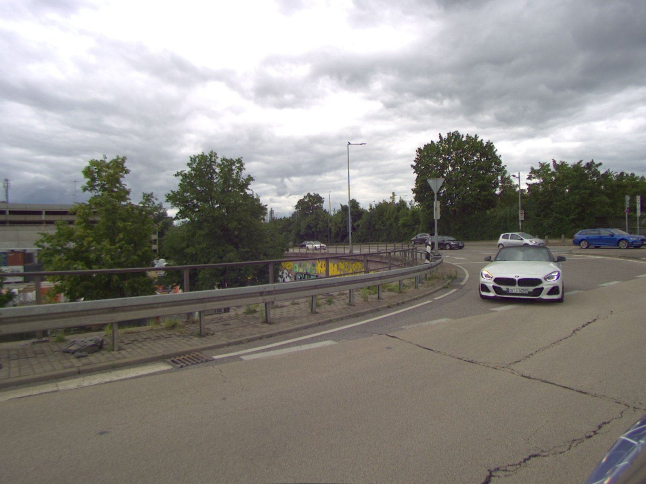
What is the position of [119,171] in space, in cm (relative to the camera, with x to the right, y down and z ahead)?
(-1401, -468, 2705)

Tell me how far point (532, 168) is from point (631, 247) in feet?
98.9

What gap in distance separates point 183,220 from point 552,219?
140 ft

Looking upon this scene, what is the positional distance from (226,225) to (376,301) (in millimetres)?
20939

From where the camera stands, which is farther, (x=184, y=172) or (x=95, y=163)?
(x=184, y=172)

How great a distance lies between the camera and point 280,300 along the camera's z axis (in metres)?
9.17

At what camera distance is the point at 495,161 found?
57.2 meters

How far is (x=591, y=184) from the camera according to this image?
152 feet

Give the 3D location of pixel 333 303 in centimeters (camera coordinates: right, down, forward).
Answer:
(23, 136, 933)

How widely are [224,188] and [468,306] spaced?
2227cm

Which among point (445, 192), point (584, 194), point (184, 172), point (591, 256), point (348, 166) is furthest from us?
point (445, 192)

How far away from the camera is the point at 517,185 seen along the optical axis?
56.2m

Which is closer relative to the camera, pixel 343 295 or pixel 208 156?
pixel 343 295

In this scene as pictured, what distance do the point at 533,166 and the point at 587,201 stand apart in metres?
7.52

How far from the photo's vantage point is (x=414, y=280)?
13793 millimetres

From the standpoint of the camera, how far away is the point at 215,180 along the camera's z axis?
30577mm

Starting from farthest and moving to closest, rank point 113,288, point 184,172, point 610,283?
point 184,172 → point 113,288 → point 610,283

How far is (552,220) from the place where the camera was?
161ft

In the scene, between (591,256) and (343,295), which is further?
(591,256)

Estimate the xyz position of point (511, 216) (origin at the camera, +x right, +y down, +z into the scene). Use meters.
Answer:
(24.90, -3.24, 53.91)

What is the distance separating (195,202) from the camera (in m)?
28.7

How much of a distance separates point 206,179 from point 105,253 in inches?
319

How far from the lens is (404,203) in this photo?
75.9 meters
